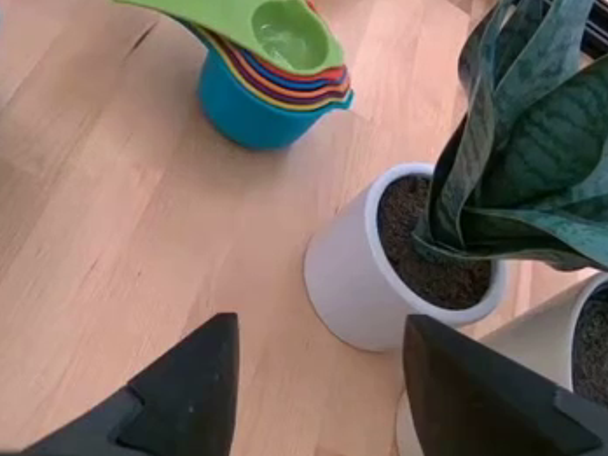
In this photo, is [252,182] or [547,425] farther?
[252,182]

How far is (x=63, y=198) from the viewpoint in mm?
303

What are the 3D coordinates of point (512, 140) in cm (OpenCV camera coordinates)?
(9.0, -3.7, 25.0)

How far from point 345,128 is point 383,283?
168 millimetres

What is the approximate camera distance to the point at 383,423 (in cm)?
33.7

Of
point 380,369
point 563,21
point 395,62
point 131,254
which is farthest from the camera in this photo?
point 395,62

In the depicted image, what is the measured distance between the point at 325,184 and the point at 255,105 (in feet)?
0.28

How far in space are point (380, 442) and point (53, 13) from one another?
13.15 inches

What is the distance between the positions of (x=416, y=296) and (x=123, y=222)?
0.546ft

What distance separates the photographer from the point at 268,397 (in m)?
0.31

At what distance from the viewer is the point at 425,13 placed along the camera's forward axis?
1.759ft

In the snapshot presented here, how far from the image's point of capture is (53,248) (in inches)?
11.37

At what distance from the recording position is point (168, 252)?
0.32m

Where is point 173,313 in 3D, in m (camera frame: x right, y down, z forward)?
(-0.072, 0.047, 0.305)

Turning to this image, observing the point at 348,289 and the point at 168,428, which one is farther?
the point at 348,289

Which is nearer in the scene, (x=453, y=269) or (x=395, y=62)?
(x=453, y=269)

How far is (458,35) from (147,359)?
0.42m

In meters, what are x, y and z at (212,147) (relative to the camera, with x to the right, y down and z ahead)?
(-0.060, -0.052, 0.364)

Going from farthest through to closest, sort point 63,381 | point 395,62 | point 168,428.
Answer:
point 395,62 → point 63,381 → point 168,428

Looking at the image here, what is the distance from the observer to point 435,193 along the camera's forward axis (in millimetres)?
278

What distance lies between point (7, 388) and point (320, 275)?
7.07 inches

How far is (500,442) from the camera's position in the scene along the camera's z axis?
72 millimetres

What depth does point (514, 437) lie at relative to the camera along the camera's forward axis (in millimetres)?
69
